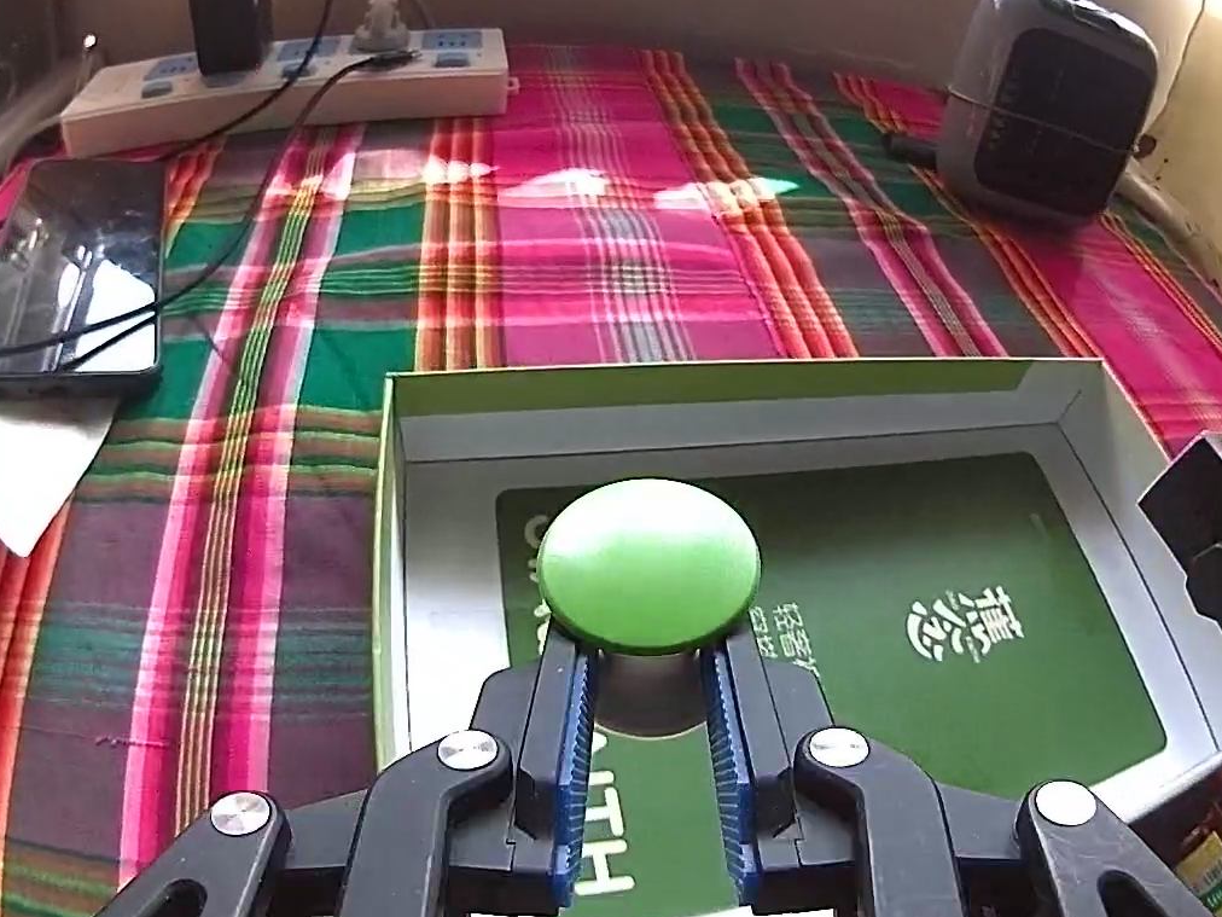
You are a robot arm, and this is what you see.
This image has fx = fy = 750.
Give me the range from the camera to the green printed card.
Maybe 7.9 inches.
Find the true width of the green disc.
Looks like 1.3 inches.
please estimate depth for the green disc
About 4.3 inches.
Work out how far the phone is from the camera's viewpoint.
About 8.7 inches.
